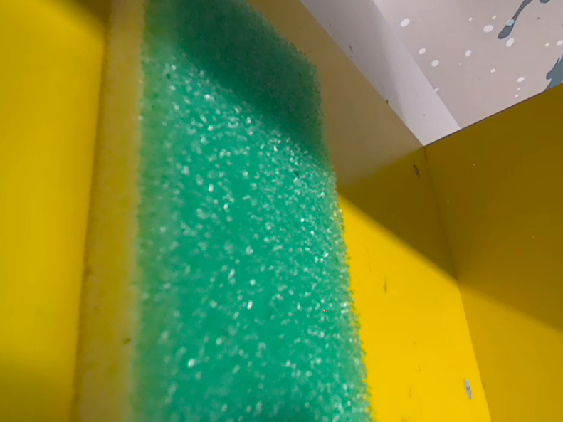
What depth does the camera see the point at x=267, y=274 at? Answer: 10.7 cm
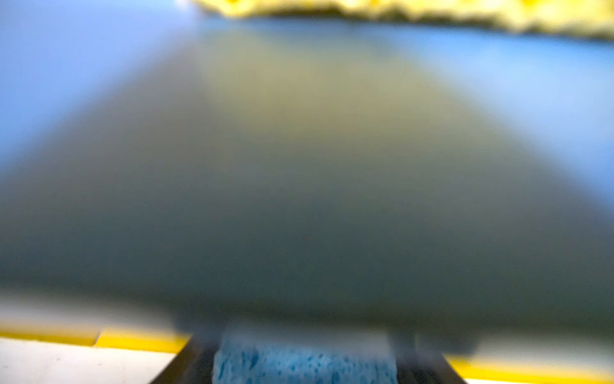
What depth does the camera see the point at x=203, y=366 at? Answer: 7.0 cm
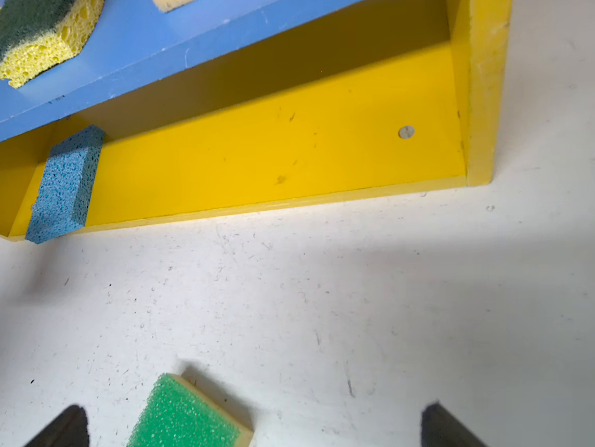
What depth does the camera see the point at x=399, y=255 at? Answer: 21.9 cm
